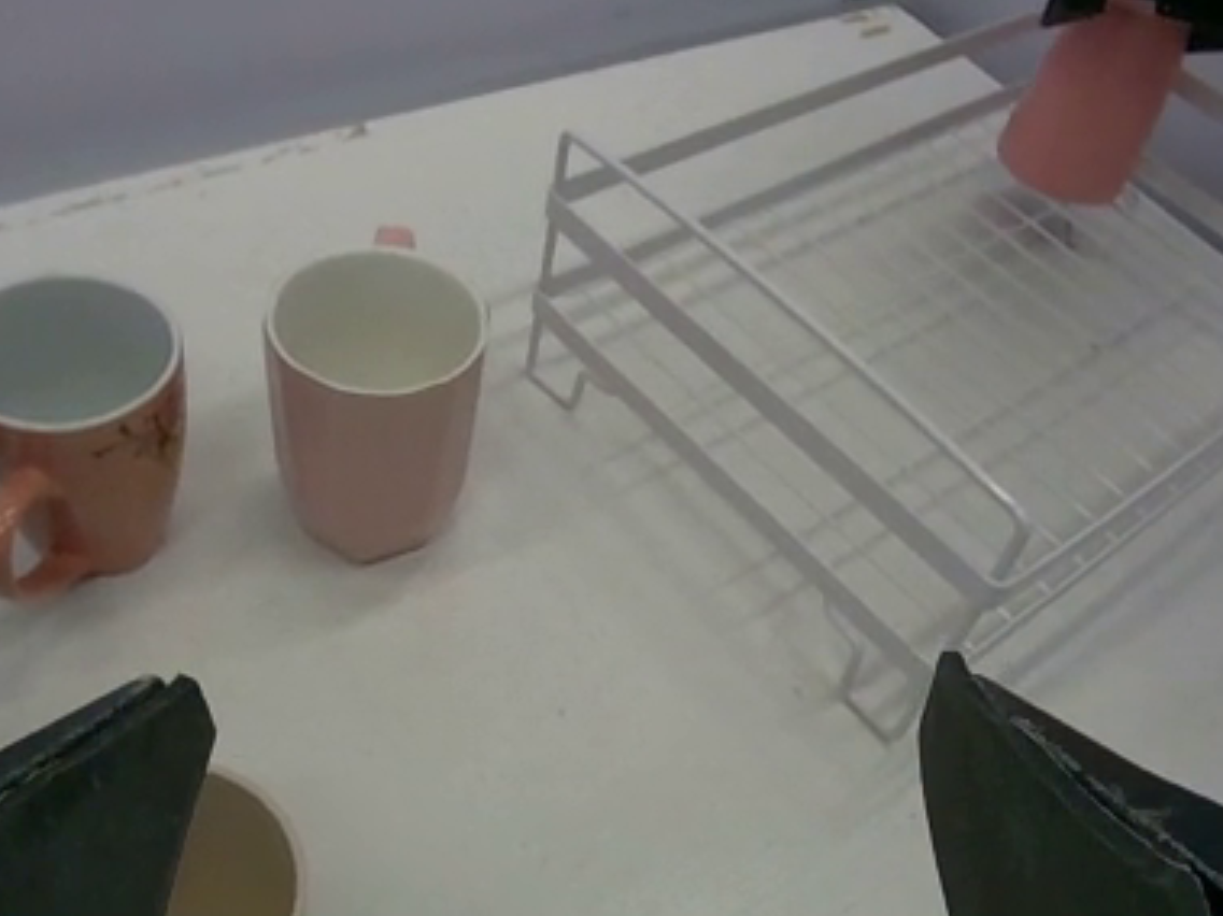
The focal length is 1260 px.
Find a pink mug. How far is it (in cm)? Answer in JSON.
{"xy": [379, 340], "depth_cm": 50.3}
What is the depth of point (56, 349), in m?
0.470
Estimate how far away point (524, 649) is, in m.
0.518
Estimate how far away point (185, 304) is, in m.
0.609
